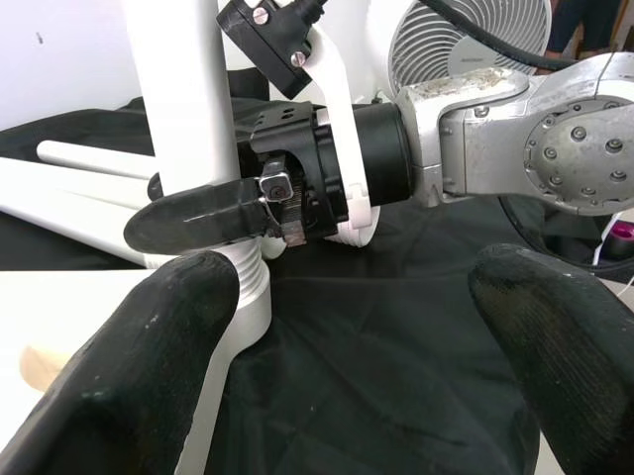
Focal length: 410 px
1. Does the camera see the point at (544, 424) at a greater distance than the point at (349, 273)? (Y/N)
N.
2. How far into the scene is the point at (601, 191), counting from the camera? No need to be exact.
Maybe 16 cm.
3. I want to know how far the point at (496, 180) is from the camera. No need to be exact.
Around 17 cm.
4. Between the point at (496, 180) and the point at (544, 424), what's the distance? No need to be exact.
Close to 12 cm.
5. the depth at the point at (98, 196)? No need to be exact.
It's about 31 cm away.
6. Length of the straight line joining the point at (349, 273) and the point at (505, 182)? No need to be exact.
Approximately 14 cm.
